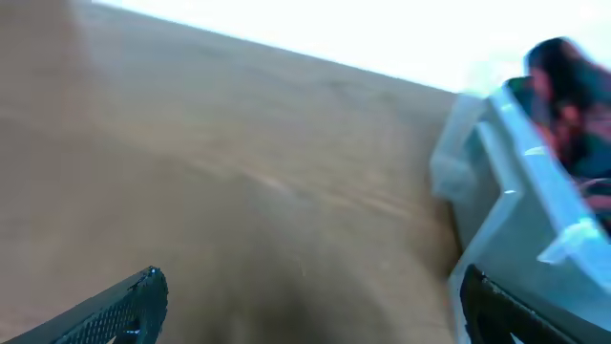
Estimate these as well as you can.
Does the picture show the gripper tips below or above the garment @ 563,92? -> In the picture, the gripper tips are below the garment @ 563,92.
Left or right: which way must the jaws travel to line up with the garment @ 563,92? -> In the photo, the garment @ 563,92 is found to the right of the gripper.
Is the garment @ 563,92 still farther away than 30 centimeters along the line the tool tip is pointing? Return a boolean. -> false
